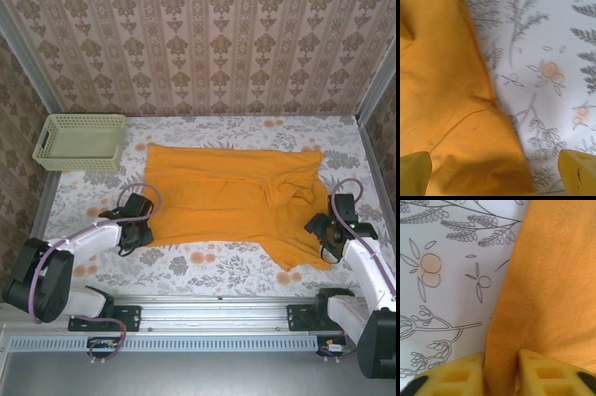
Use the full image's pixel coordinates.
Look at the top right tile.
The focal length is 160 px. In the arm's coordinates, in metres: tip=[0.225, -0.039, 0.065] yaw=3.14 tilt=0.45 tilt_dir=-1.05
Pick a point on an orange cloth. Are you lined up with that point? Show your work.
Orange cloth: pixel (413, 100)
Going straight down, the gripper lands at: (507, 133)
Error right in the picture: about -0.094 m
Error up in the picture: about 0.029 m
Picture right, in the arm's axes = (cos(yaw), sin(yaw)) = (cos(3.14), sin(3.14)) = (-1.000, 0.002)
Picture up, in the arm's axes = (-sin(yaw), cos(yaw)) = (-0.002, -1.000)
Move = error right * picture right + error up * picture up = -0.094 * (-1.000, 0.002) + 0.029 * (-0.002, -1.000) = (0.094, -0.029) m
Target = tip + move = (0.225, -0.039) + (0.094, -0.029) = (0.319, -0.068) m
Distance to move = sqrt(0.094^2 + (-0.029)^2) = 0.098 m
Lined up (within 0.02 m)? 0.098 >= 0.02, so no
